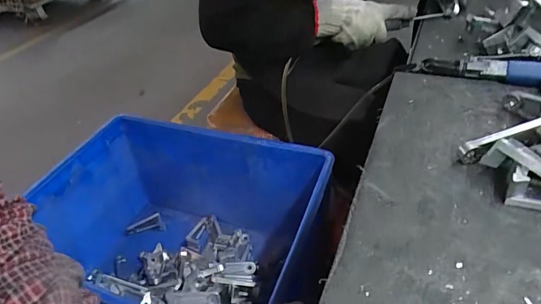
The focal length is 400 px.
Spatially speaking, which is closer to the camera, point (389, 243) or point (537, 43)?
point (389, 243)

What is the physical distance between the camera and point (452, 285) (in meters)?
0.350

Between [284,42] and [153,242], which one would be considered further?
[153,242]

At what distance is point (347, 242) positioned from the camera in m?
0.389

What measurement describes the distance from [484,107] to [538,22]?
220mm

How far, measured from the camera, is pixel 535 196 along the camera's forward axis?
41.3 centimetres

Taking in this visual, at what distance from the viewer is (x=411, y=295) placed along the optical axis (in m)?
0.343

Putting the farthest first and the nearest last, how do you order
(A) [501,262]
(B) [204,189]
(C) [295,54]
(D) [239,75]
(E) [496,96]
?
(B) [204,189], (D) [239,75], (C) [295,54], (E) [496,96], (A) [501,262]

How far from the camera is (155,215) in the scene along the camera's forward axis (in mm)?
1003

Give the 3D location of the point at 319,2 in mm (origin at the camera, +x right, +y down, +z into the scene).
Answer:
(81, -252, 679)

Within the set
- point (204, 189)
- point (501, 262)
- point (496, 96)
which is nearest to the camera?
point (501, 262)

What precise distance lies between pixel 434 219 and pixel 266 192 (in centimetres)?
53.0

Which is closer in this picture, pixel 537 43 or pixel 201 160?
pixel 537 43

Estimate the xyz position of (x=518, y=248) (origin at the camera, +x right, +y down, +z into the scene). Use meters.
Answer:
(0.219, 0.086, 0.374)

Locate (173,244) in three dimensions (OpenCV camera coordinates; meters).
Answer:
(-0.247, 0.236, 1.019)

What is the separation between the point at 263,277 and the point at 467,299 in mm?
550

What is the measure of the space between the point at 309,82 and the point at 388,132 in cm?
32.2

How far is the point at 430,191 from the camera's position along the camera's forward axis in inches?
17.14

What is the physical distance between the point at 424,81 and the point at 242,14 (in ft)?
1.034

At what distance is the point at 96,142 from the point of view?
2.929 feet

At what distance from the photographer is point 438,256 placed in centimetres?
37.3

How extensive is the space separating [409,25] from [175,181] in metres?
0.645

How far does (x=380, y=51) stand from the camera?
828 mm
